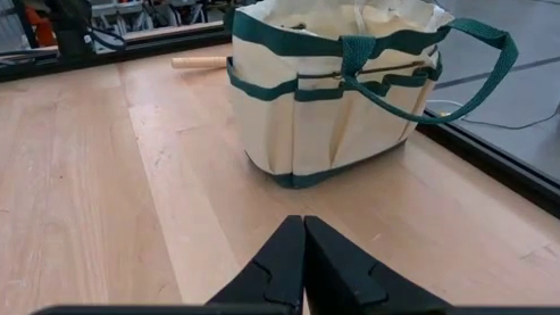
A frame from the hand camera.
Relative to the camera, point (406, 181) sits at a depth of 0.354 m.
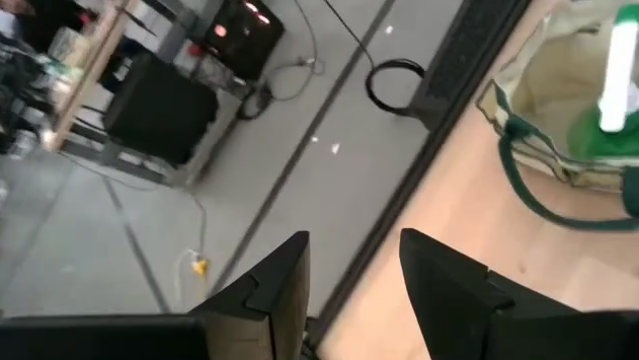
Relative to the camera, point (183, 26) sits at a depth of 2.163 m.
